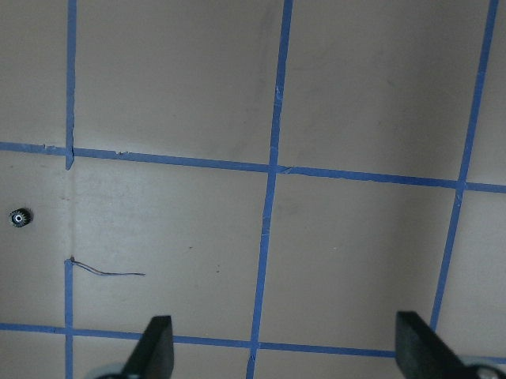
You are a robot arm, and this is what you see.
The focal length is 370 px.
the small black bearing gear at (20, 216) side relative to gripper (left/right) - left
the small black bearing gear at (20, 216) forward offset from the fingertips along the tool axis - 28 centimeters
